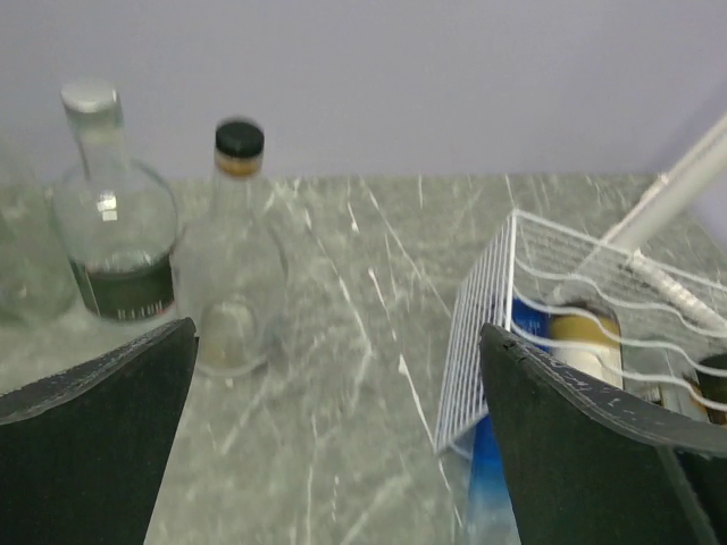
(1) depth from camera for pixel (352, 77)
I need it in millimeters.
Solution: About 557 millimeters from the camera.
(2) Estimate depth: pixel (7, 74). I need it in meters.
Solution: Estimated at 0.447 meters.
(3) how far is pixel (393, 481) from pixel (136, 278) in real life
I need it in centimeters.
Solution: Roughly 28.3 centimeters in a straight line.
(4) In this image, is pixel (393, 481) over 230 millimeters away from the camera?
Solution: yes
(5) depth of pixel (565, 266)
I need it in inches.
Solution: Close to 21.6 inches.
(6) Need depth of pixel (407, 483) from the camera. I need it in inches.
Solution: The camera is 17.4 inches from pixel (407, 483).
